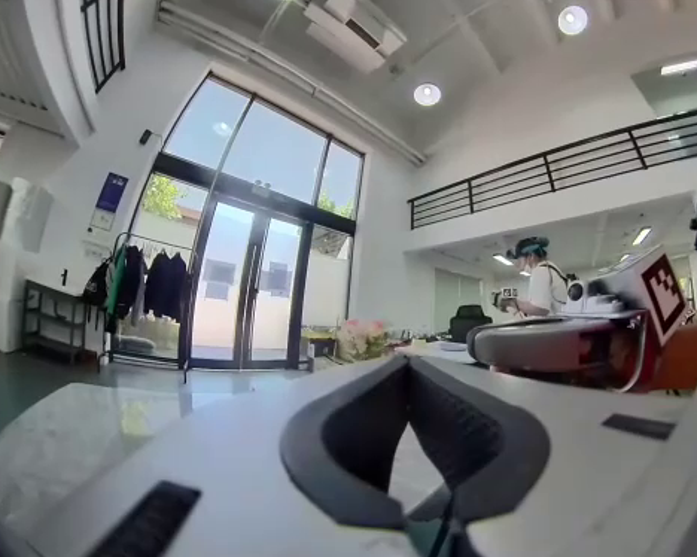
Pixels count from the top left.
(1) Which one's nearer, the surface at (212, 146) or the surface at (355, 203)?
Solution: the surface at (212, 146)
(2) The surface at (437, 191) — depth? No need to be exact.
Solution: 4.6 metres
(3) Checking: how far is the surface at (212, 146) from the surface at (468, 160)? No need to be exact.
Solution: 5.0 metres
